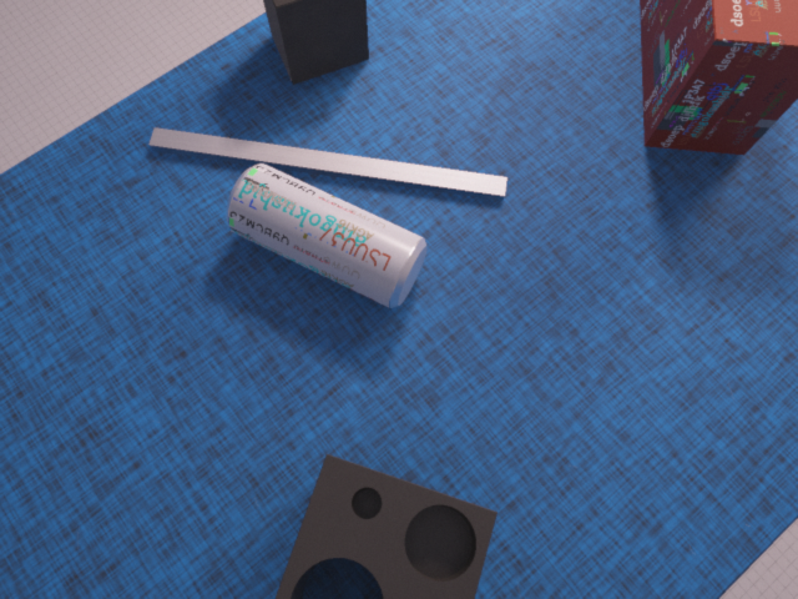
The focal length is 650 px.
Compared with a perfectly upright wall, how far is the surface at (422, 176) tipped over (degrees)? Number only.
89

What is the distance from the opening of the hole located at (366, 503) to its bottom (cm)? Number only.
2.2

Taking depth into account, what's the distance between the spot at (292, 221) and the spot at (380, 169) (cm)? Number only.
9.6

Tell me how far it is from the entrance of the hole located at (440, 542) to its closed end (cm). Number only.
2.2

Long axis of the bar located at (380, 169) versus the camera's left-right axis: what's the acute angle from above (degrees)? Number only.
9

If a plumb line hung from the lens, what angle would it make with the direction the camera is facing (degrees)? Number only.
19

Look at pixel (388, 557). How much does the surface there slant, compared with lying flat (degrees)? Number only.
0

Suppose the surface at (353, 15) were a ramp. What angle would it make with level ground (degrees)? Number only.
90

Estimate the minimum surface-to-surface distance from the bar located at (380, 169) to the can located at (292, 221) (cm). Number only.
2.0

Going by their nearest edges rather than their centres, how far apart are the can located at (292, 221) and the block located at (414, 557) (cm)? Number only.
10.6

